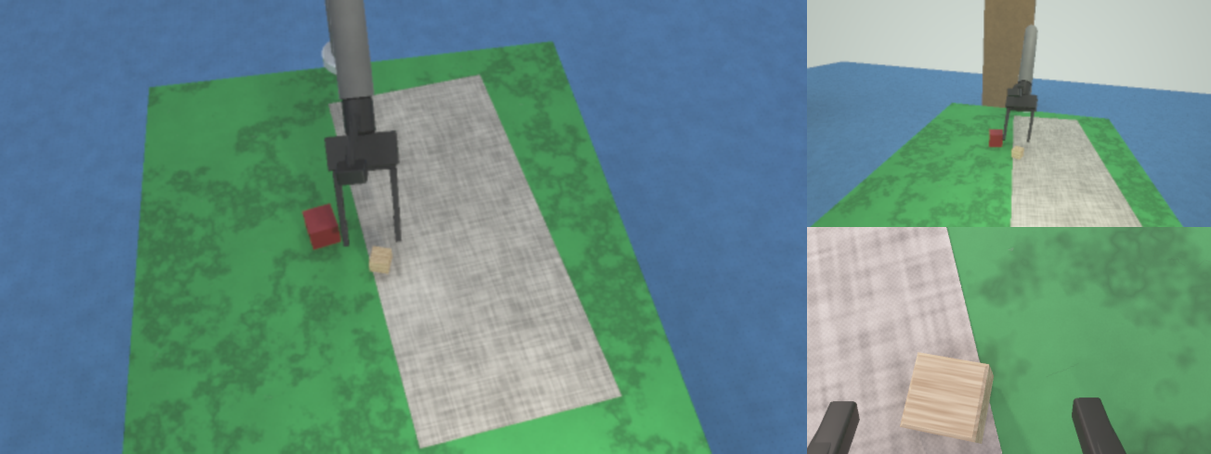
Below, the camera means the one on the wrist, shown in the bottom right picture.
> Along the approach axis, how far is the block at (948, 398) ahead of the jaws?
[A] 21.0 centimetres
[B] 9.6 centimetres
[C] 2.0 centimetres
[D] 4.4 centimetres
[C] 2.0 centimetres
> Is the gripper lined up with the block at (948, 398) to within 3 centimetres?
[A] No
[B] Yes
[B] Yes
